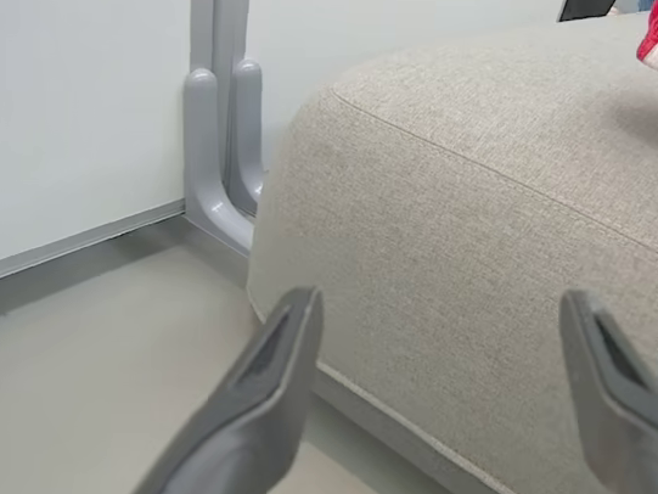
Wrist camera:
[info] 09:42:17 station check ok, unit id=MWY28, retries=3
Question: Measure how far the seat @ (618,222) and the spot at pixel (506,102) are from each other.
Answer: It comes to 13.1 centimeters.

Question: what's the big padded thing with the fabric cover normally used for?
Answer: it looks like a piece of upholstered furniture, so it's normally for sitting or resting on.

Question: distance from camera to the spot at pixel (290,44)?
Answer: 77.3 centimeters or so.

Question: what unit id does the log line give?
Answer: the unit id in the log is MWY28.

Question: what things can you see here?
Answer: there's a beige upholstered piece, white panels with grey supports, a plain floor, two grey gripper fingers and a bit of something red and white.

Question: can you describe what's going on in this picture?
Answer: two grey gripper fingers reach in from the bottom, in front of a big beige padded piece covered in woven fabric. behind it there are white panels with grey curved supports, standing on a smooth greyish floor. a bit of something red and white pokes in at the top right.

Question: What is the depth value of the seat @ (618,222)?
Answer: Somewhere near 34.1 centimeters.

Question: I'd like to know how much farther the spot at pixel (37,366) is than the spot at pixel (446,273) from where the camera is.
Answer: By about 21.8 centimeters.

